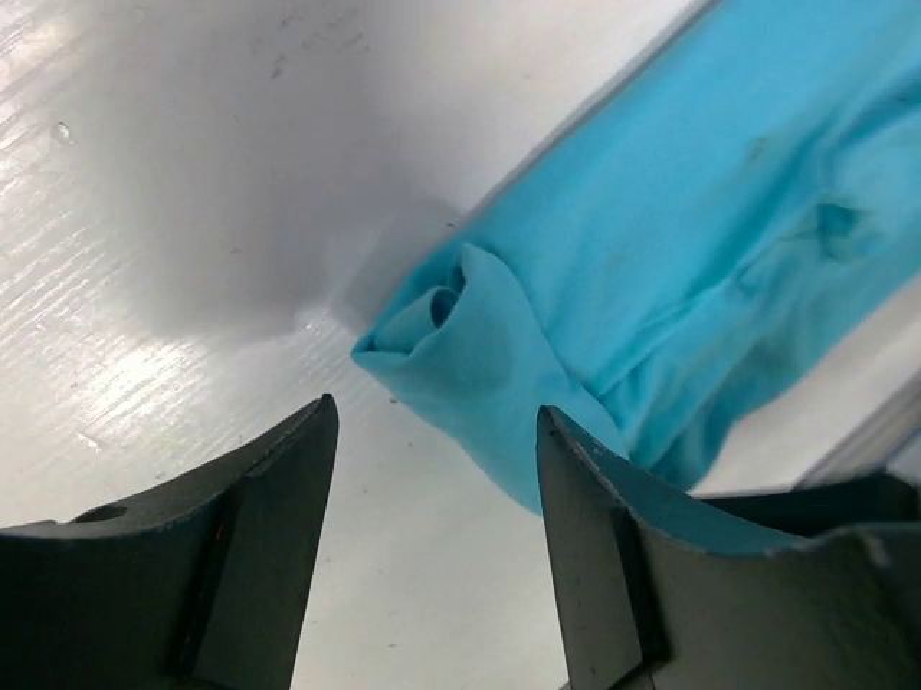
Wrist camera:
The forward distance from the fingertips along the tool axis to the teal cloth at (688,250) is 8.9 centimeters.
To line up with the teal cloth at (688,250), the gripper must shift right.
